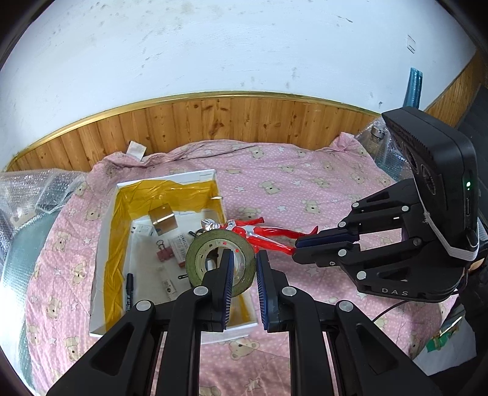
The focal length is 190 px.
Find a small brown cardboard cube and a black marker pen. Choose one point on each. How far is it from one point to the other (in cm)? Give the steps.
Small brown cardboard cube: at (162, 219), depth ≈ 37.6 cm
Black marker pen: at (129, 291), depth ≈ 28.2 cm
Difference in the image plane ≈ 14.1 cm
Depth difference = 37.6 − 28.2 = 9.4 cm
Distance = √(difference in the image plane² + depth difference²) = √(14.1² + 9.4²) = 16.9 cm
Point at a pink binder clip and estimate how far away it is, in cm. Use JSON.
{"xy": [165, 253], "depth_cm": 35.6}
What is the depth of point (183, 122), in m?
0.539
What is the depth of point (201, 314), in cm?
6.9
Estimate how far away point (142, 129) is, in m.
0.511
